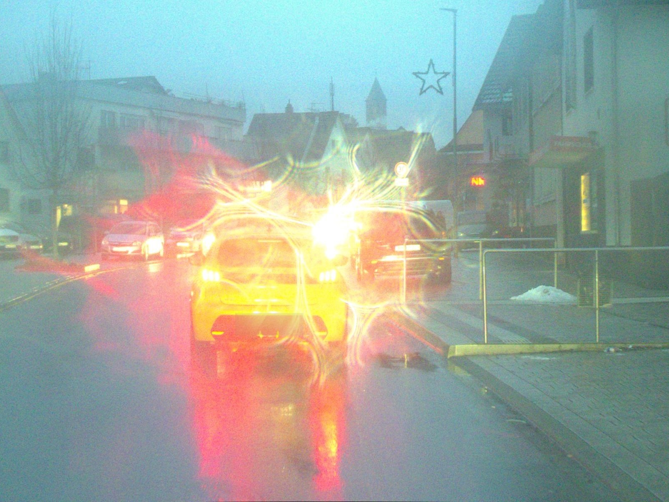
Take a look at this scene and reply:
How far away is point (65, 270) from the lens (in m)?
42.9

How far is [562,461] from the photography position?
30.4ft

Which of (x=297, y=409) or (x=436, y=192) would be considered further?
(x=436, y=192)

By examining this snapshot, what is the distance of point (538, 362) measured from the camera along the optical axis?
14868 millimetres

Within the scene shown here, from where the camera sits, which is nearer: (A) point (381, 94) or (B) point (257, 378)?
(B) point (257, 378)

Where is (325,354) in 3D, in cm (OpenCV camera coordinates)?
(-10, 106, 1472)

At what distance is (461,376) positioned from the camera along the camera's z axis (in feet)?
51.0

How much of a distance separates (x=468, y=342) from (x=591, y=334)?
74.2 inches

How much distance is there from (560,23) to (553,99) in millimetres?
9687

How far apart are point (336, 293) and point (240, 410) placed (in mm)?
1554

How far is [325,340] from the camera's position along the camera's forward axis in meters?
14.7

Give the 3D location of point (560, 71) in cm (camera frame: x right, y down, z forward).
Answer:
(694, -545, 4396)

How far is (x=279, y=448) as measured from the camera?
48.1 ft

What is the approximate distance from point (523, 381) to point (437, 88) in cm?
3646

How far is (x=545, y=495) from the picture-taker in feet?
26.5

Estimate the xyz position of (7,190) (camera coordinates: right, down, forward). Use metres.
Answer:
(-18.15, -3.36, 79.35)

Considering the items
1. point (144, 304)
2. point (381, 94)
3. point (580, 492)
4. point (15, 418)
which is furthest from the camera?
point (381, 94)

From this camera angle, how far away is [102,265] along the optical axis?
43828 millimetres

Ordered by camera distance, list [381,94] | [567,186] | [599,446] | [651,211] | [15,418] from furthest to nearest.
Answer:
[381,94] > [567,186] > [651,211] > [15,418] > [599,446]

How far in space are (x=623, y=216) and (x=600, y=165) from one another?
3.43 m

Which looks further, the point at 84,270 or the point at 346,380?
the point at 84,270

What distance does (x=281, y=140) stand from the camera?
71.7m

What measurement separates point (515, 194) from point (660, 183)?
39.8 m
